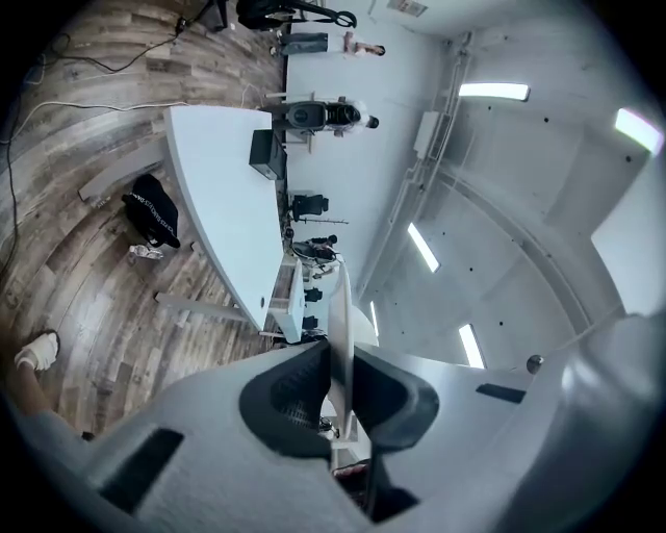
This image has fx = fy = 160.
Prompt: Camera distance of pixel (305, 138)?
Response: About 9.0 feet.

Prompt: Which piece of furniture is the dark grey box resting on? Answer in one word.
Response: Table

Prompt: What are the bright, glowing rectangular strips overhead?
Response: They are ceiling lights.

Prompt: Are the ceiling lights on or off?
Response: The ceiling lights are on.

Prompt: Guess how far the table at (224, 208) is from the lens.
Response: About 1.2 feet.

Prompt: distance between pixel (334, 180) and the table at (224, 208)?
Response: About 11.8 feet.

